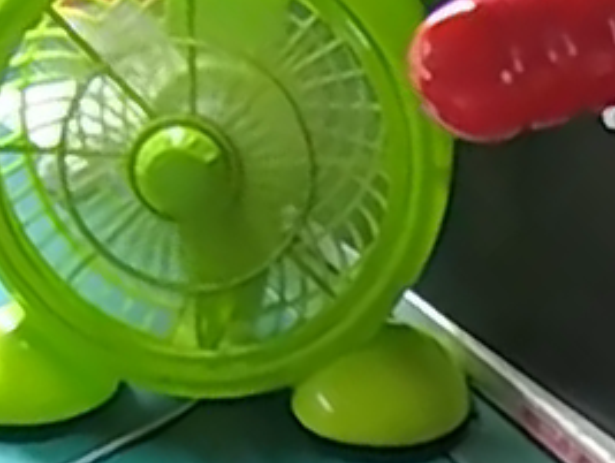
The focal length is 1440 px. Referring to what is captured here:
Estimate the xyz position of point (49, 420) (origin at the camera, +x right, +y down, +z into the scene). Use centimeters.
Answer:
(-13.0, 9.5, 72.2)

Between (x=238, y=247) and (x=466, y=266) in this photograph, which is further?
(x=466, y=266)

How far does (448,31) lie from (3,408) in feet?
1.909

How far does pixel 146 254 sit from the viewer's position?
71.0 centimetres

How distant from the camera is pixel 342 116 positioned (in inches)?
30.59

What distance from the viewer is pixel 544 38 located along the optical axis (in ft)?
0.570

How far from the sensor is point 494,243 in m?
0.767

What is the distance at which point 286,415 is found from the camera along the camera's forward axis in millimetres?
709

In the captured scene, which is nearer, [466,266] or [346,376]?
[346,376]

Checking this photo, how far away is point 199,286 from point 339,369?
7.9 centimetres

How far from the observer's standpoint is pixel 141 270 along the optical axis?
27.34 inches

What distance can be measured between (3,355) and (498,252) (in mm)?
265

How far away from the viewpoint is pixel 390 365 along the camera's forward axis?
2.284 ft

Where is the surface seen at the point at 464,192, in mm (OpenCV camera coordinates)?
(80, -20, 733)

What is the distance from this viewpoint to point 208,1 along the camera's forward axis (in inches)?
29.08

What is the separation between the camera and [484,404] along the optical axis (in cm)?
71.8

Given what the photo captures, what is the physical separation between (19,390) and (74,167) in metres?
0.115

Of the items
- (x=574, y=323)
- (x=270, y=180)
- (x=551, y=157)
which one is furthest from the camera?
(x=574, y=323)

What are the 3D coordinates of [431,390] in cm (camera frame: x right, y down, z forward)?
(6.0, 7.7, 69.3)

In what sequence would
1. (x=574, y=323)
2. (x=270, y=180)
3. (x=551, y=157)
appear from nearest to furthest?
1. (x=270, y=180)
2. (x=551, y=157)
3. (x=574, y=323)

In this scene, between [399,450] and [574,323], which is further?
[574,323]

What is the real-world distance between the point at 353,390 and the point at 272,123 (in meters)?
0.138

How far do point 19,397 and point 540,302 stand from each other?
292 mm
